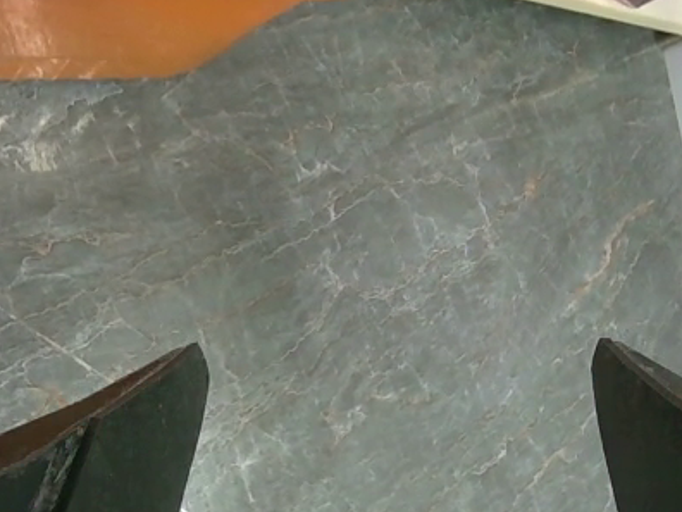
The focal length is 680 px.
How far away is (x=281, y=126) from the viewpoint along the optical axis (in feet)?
1.36

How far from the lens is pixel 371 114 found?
0.46m

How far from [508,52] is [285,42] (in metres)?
0.21

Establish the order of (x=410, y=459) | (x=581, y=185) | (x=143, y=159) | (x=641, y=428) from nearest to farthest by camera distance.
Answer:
(x=641, y=428)
(x=143, y=159)
(x=410, y=459)
(x=581, y=185)

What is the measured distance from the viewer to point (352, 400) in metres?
0.42

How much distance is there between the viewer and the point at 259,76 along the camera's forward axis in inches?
16.19

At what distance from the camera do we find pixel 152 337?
0.35 metres

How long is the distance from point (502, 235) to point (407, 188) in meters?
0.10

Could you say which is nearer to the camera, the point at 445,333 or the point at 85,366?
the point at 85,366

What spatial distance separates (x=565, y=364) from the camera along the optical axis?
534mm

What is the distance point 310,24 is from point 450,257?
182mm

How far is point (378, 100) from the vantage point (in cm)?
46.1

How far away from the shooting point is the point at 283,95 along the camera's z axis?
0.42 m

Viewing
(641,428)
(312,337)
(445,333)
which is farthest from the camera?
(445,333)

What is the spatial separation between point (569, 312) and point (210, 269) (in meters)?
0.31

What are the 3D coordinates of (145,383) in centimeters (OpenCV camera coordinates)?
(-3.3, 2.2, 11.9)

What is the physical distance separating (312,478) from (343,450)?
2.6 centimetres

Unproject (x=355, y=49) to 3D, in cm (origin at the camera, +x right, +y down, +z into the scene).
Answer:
(1.1, -13.8, 45.6)

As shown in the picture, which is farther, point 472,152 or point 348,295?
point 472,152

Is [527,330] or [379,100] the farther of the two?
[527,330]

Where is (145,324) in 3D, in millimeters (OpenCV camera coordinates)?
(-99, 35, 353)

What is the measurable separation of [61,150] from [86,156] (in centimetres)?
1.2

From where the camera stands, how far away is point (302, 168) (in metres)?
0.42
